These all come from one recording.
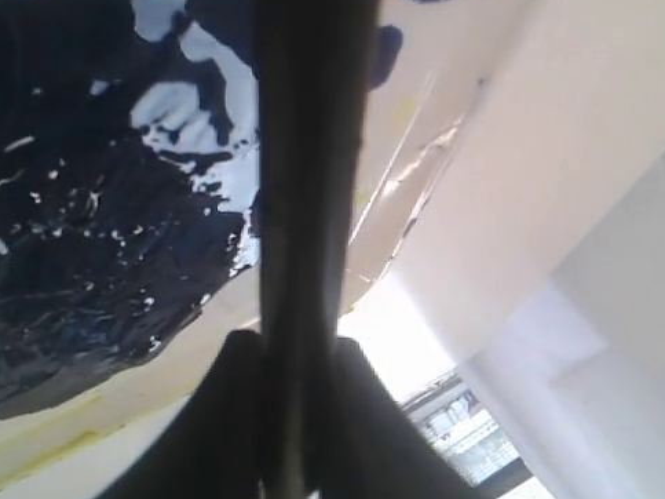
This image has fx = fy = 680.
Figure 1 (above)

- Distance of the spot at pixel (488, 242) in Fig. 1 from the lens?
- 0.371 m
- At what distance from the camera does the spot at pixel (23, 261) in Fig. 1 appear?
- 0.148 m
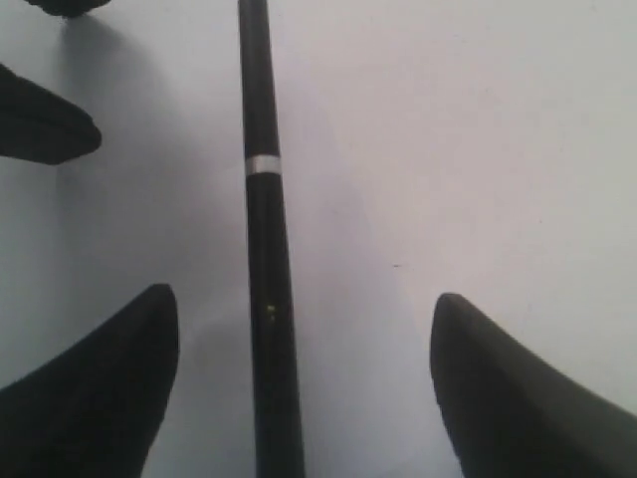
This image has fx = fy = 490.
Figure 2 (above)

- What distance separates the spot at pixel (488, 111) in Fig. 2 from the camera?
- 0.188 m
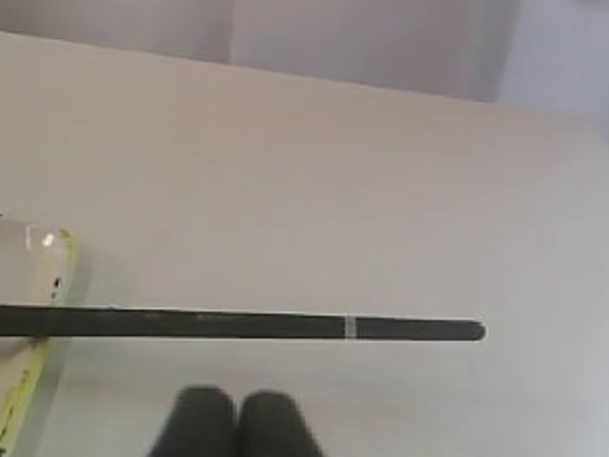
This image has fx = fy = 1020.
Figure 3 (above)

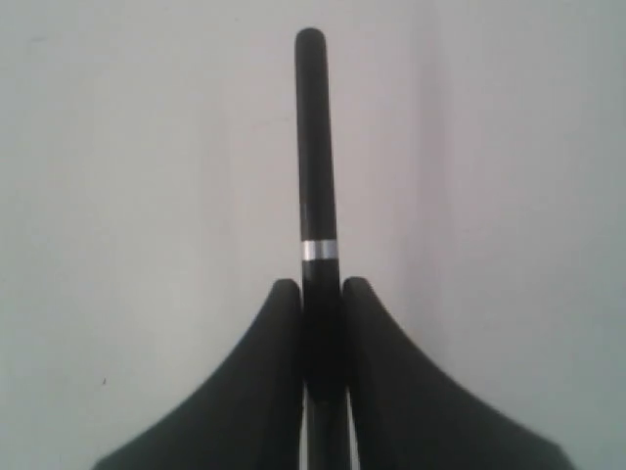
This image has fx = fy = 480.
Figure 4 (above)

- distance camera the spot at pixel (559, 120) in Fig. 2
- 0.190 m
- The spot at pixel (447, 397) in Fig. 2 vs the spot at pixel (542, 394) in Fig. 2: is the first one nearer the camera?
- No
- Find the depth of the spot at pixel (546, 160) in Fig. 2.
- 0.182 m
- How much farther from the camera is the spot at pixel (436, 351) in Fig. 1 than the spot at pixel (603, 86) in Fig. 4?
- 0.329 m
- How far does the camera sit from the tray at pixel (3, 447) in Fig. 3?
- 0.390 m
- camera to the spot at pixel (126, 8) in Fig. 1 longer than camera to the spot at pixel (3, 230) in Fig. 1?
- No
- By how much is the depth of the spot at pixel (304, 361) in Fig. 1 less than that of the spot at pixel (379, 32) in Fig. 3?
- 0.697 m
